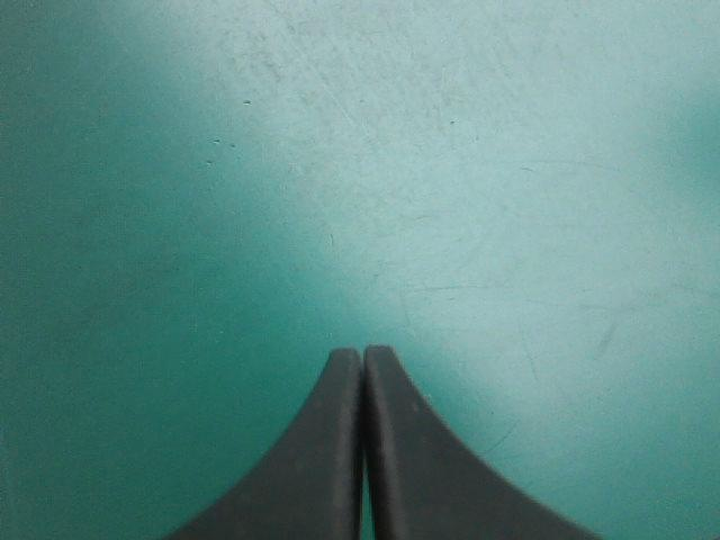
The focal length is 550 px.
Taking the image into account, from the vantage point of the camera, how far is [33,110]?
1.082 feet

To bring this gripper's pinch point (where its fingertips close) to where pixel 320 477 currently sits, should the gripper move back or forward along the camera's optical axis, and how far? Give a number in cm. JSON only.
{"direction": "back", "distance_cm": 4.9}

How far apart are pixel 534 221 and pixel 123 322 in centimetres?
22.8

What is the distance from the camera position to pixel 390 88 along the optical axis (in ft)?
1.032

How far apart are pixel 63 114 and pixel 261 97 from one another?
11.7 cm

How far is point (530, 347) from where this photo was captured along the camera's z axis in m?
0.285

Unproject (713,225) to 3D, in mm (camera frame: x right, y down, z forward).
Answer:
(183, -9, 287)

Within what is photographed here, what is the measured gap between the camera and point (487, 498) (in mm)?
65

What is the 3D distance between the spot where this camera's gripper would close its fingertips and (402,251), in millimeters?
182

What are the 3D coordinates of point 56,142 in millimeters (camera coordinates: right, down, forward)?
(-173, -58, 326)

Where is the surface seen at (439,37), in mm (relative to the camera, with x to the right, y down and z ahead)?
(48, -116, 317)

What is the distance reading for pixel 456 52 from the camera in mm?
315

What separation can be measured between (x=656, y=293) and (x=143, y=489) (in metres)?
0.280

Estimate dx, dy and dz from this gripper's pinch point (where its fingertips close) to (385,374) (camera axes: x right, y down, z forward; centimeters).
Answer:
(0.4, -0.7, -1.9)

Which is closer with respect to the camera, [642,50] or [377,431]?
[377,431]

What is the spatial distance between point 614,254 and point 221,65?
24.1 centimetres

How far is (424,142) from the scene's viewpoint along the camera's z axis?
308 millimetres

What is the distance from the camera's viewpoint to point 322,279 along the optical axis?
0.300 metres

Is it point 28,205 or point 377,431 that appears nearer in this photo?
point 377,431

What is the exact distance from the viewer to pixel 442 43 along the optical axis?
12.45 inches

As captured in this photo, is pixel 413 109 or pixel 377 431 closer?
pixel 377 431

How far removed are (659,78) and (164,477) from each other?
1.099 feet

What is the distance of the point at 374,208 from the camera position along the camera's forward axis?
0.998 feet

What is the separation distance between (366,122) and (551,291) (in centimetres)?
13.6

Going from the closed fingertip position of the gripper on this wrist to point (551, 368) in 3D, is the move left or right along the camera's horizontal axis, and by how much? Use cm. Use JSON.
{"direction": "right", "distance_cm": 9.8}
